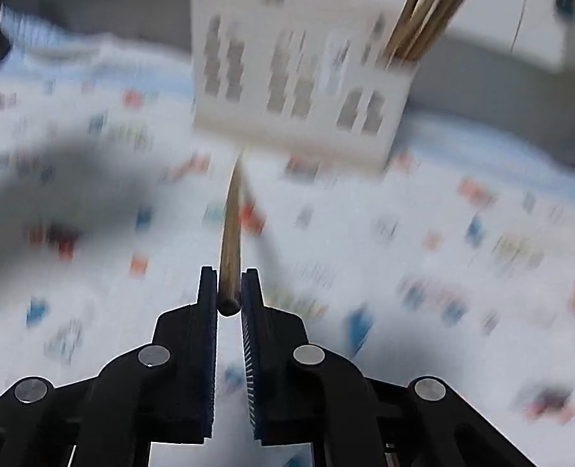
From the viewpoint, the surface at (x=256, y=232) is farther than the surface at (x=424, y=386) by approximately 21.6 cm.
The actual distance between the surface at (x=86, y=225) and the surface at (x=256, y=232) is close to 12.7 cm.
From the lens, the surface at (x=490, y=396) is about 22.0 cm away.
The real-world distance between the surface at (x=132, y=82) and the surface at (x=424, y=386) is approximately 45.1 cm.
From the camera's viewpoint, the farther of the surface at (x=442, y=226) and the surface at (x=86, y=225) is the surface at (x=442, y=226).
Of the surface at (x=543, y=274) and the surface at (x=132, y=82), the shallower in depth is the surface at (x=543, y=274).
Measured point to point, the surface at (x=543, y=274) and the surface at (x=490, y=396) are 13.6 cm apart.
